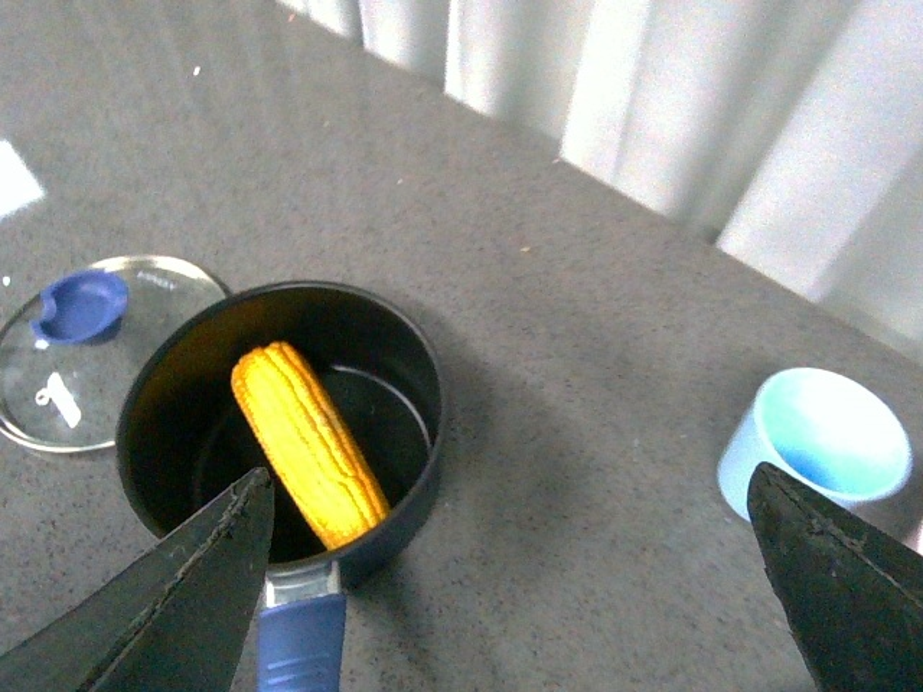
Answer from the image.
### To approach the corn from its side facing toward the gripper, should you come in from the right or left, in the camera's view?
right

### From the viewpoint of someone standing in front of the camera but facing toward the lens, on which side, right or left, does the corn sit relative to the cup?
right

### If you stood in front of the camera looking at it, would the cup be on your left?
yes

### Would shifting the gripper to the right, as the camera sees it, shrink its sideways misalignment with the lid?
no

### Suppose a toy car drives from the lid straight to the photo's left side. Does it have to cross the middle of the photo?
no

